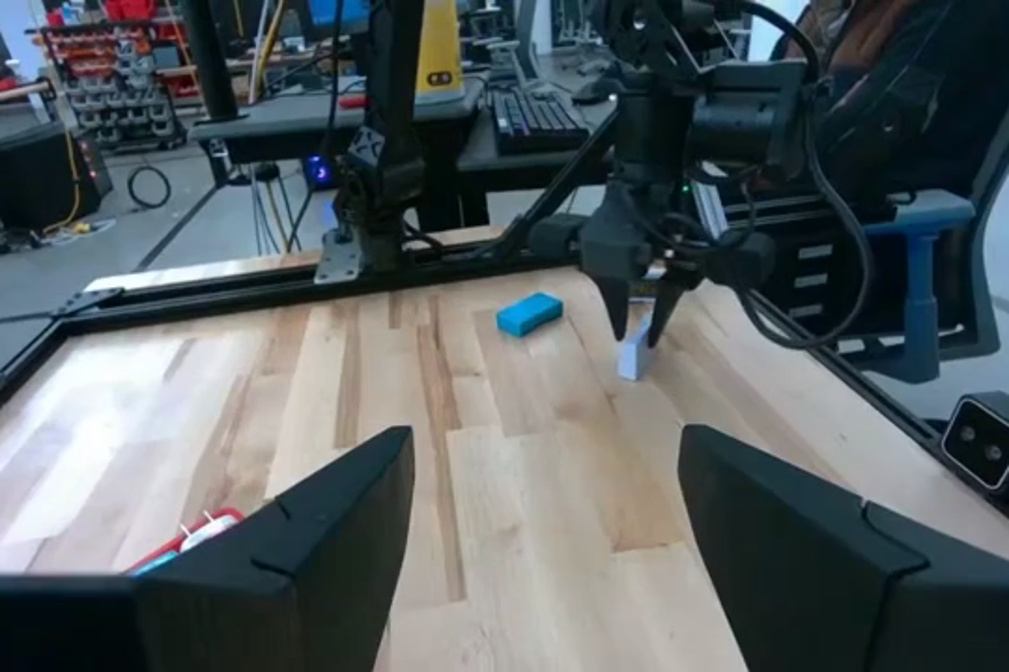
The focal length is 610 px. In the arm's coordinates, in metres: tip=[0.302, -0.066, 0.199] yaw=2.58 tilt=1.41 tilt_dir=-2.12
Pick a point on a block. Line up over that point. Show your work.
Block: at (632, 359)
Going straight down, the gripper lands: below the picture
Gap right in the picture ≈ 0.084 m
Gap up in the picture ≈ 0.340 m
Picture right, in the arm's axes = (cos(yaw), sin(yaw)) = (cos(2.58), sin(2.58)) = (-0.846, 0.533)
Picture up, in the arm's axes = (-sin(yaw), cos(yaw)) = (-0.533, -0.846)
Move = gap right × picture right + gap up × picture up = 0.084 × (-0.846, 0.533) + 0.340 × (-0.533, -0.846) = (-0.252, -0.243) m
Goal = tip + move = (0.302, -0.066) + (-0.252, -0.243) = (0.050, -0.309) m
Distance to move = √((-0.252)² + (-0.243)²) = 0.350 m
Lined up to begin with (within 0.02 m)? 0.350 ≥ 0.02, so no
